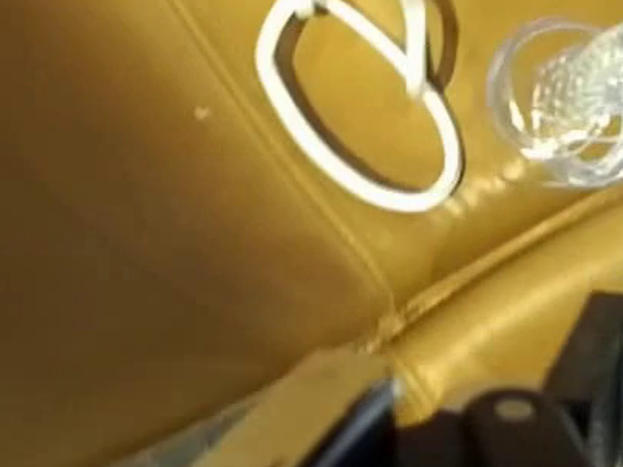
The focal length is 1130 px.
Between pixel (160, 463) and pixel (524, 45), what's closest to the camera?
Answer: Pixel (160, 463), it seems.
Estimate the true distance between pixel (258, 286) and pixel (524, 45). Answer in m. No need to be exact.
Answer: It comes to 0.14m.
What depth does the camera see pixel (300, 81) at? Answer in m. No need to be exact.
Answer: It's about 0.46m away.
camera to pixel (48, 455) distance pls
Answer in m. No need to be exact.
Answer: That's 0.33m.
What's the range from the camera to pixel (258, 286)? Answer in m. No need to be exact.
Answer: Depth: 0.41m.
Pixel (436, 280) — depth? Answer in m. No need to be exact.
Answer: Depth: 0.46m.
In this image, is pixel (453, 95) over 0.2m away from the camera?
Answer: Yes
